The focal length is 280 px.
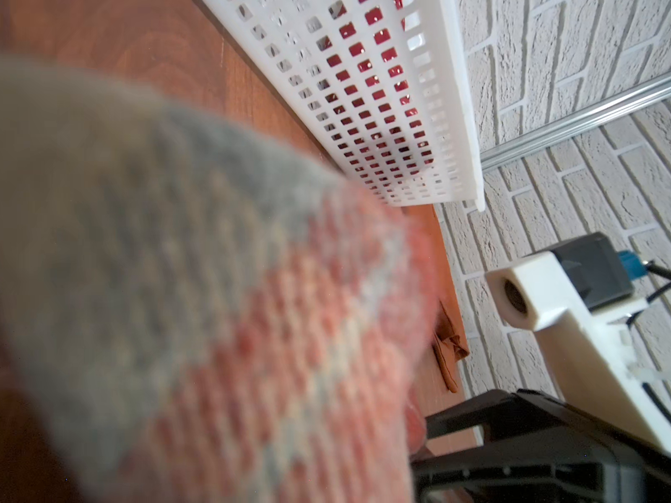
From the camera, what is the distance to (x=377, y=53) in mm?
148

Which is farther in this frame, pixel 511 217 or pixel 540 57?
pixel 511 217

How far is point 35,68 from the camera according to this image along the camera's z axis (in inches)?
2.76

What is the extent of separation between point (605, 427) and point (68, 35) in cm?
24.2

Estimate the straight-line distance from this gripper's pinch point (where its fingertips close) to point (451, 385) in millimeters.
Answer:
389

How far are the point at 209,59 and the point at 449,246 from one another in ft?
2.07

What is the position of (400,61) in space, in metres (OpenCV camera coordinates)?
(0.033, -0.092, 0.150)

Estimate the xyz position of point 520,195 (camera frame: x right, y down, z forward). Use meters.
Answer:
(0.403, -0.114, 0.646)

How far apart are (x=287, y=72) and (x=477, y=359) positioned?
1.966 ft

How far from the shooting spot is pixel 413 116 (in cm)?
18.2

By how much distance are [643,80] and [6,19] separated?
2.879 feet

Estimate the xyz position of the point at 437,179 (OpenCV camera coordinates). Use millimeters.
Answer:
(83, -55, 239)

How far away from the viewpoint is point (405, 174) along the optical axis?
0.775 ft

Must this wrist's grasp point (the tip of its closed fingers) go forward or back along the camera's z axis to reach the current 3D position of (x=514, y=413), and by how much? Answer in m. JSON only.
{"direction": "forward", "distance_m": 0.057}

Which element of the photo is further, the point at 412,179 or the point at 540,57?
the point at 540,57

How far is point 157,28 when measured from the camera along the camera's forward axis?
4.47 inches

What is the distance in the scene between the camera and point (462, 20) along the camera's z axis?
1.444ft

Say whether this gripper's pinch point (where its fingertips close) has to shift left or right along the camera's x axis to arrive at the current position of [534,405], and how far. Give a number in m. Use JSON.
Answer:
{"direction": "right", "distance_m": 0.103}

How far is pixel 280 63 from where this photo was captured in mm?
156

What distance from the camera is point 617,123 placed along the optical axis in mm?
606

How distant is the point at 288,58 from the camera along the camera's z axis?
0.15m

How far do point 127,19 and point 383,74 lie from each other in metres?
0.12

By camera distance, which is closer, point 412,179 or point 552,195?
point 412,179

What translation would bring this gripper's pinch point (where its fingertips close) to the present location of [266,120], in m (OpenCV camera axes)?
(-0.037, -0.126, 0.076)

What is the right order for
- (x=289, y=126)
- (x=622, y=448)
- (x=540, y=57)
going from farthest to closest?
(x=540, y=57), (x=289, y=126), (x=622, y=448)

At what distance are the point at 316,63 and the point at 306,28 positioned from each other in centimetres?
1.8

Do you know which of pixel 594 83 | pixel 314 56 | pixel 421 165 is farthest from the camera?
pixel 594 83
